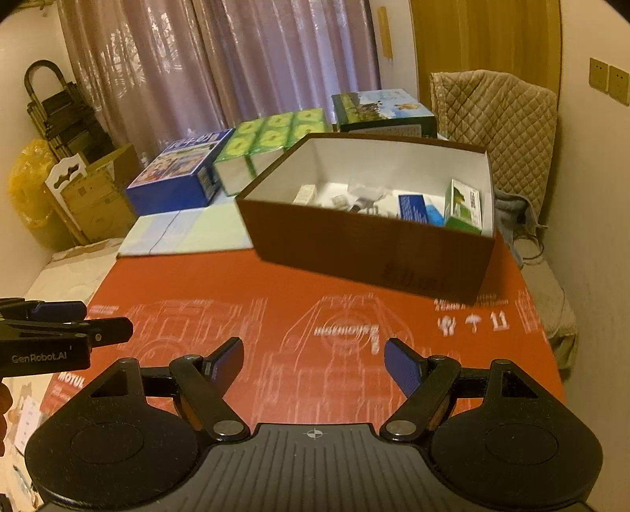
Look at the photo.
Comparing how far point x=179, y=115 and point x=235, y=37 are from the camera, the farther is point x=179, y=115.
Comparing how far point x=547, y=285 and the green packet at x=464, y=208 are from the camera, the farther is point x=547, y=285.
Comparing how far the blue packet at x=413, y=208 and point x=139, y=195 are from the camera, the farther is point x=139, y=195.
Comparing how far point x=433, y=134 and point x=380, y=85 are from the camera, the farther is point x=380, y=85.
The depth of point x=200, y=152 is 25.8 in.
The 3D distance between the green packet at x=464, y=208 and the blue packet at x=413, y=208 comes to 3.9 in.
